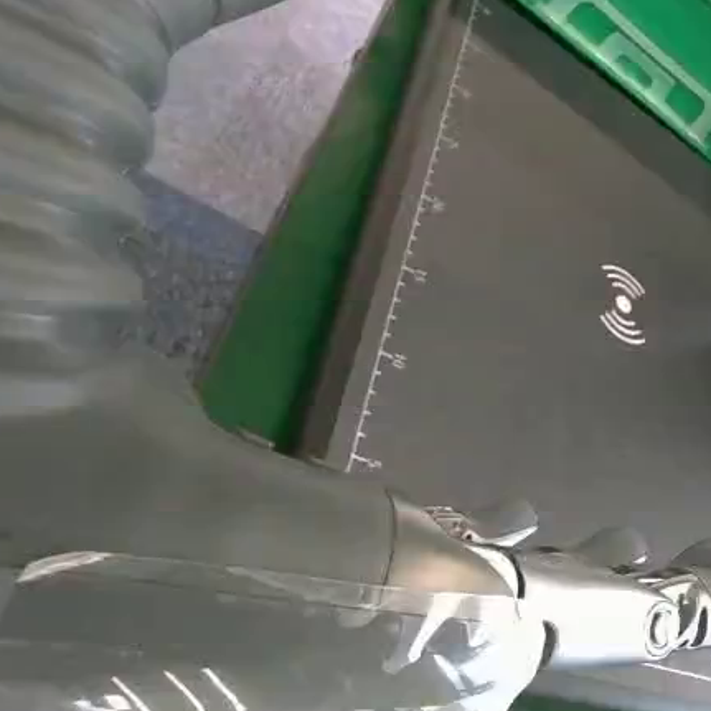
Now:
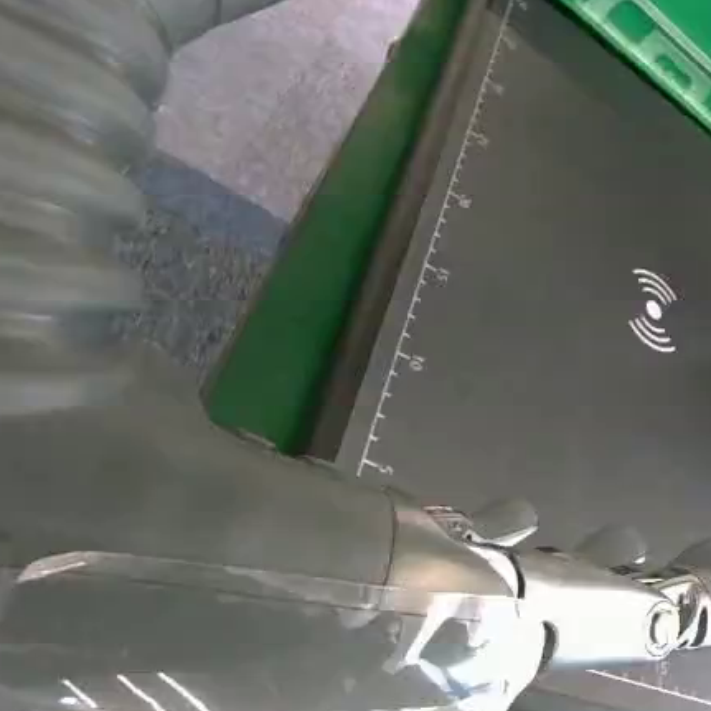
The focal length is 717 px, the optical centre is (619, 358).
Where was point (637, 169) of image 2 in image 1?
[602, 167]
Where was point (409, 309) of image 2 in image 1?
[390, 309]
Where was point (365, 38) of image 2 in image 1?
[321, 40]
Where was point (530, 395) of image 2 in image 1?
[508, 389]
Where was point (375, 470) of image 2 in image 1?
[364, 466]
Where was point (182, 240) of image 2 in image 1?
[142, 248]
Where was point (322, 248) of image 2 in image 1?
[300, 253]
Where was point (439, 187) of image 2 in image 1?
[413, 187]
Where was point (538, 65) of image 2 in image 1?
[503, 68]
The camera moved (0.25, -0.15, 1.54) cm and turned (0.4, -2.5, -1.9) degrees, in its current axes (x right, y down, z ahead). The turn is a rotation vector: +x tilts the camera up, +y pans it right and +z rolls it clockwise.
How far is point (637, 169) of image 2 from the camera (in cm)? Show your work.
Same point in image 1: (602, 167)
Lens distortion: small
Without the rotation = (602, 167) rotated by (-0.4, 2.5, 1.9) degrees = (640, 172)
Disparity in x = 640 − 637 = 3 px, too small to triangulate
Depth ≈ 49.0 cm
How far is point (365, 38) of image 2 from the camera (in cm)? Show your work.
Same point in image 1: (321, 40)
Lens distortion: small
Without the rotation = (321, 40) rotated by (-0.4, 2.5, 1.9) degrees = (368, 42)
Disparity in y = 42 − 38 = 4 px, too small to triangulate
Depth ≈ 149.1 cm
